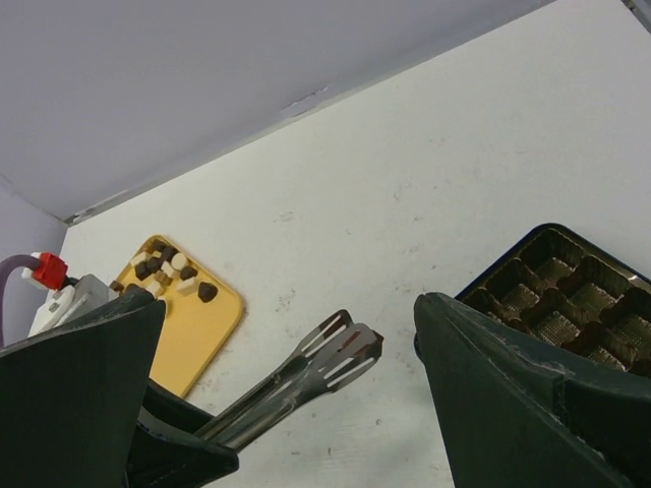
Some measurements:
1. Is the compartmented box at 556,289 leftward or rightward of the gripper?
Right
